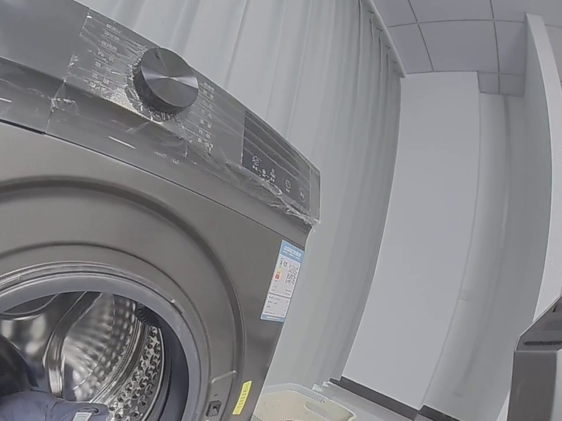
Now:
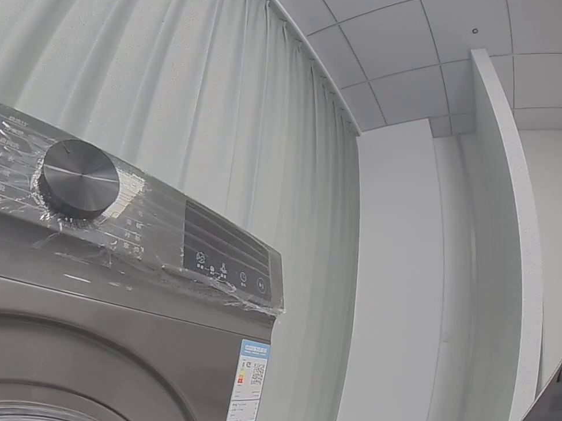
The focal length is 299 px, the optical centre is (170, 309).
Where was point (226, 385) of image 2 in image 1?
[266, 278]
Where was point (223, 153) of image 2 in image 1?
[263, 78]
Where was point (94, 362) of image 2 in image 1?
[166, 237]
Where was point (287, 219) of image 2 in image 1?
[322, 151]
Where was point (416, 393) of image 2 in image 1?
[427, 344]
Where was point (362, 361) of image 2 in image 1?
[380, 305]
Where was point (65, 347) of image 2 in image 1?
[144, 220]
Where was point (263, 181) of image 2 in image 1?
[301, 110]
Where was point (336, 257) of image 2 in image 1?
[367, 197]
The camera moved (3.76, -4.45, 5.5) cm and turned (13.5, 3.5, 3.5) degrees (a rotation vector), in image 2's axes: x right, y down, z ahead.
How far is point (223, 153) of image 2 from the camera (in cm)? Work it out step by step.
Same point in image 1: (263, 78)
Lens distortion: too large to triangulate
Depth ≈ 111.4 cm
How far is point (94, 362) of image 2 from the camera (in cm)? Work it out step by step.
Same point in image 1: (166, 237)
Lens distortion: small
With the camera's turn undone = (166, 237) rotated by (-13.5, -3.5, -3.5) degrees = (146, 310)
Disparity in x = 146 − 94 = 52 px
Pixels from centre = 146 − 170 = -24 px
Depth = (focal length × move right − pixels from centre × move ahead) / disparity = (299 × 3.76 − (-24) × 5.5) / 52 = (1124.24 − (-132)) / 52 = 1256.24 / 52 = 24.2 cm
